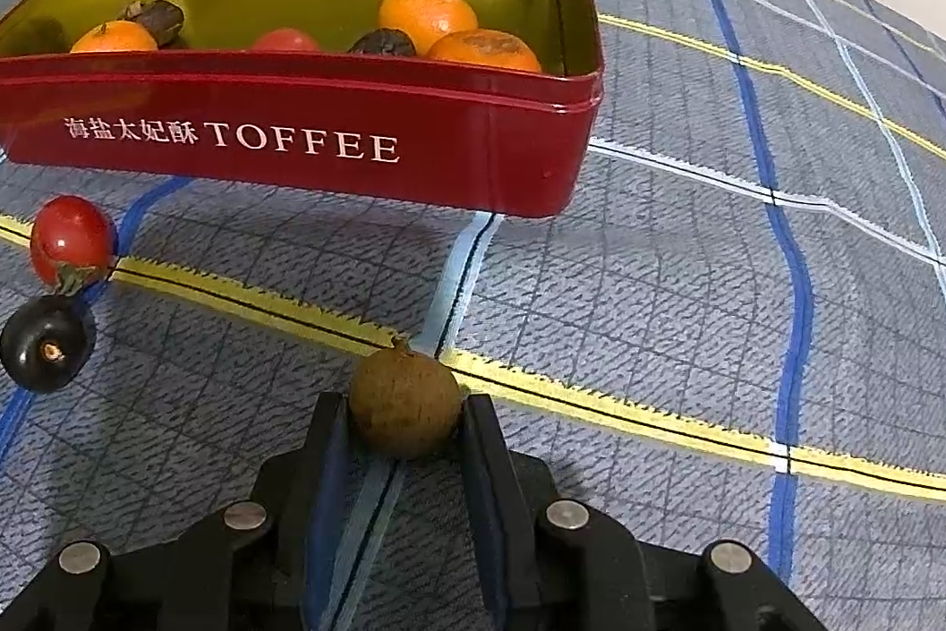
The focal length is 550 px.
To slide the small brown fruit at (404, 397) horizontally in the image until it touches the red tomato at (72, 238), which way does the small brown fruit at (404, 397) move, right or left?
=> left
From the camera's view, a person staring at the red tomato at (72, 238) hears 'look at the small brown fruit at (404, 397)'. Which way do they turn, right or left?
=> right
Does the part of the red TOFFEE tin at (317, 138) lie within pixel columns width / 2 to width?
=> no
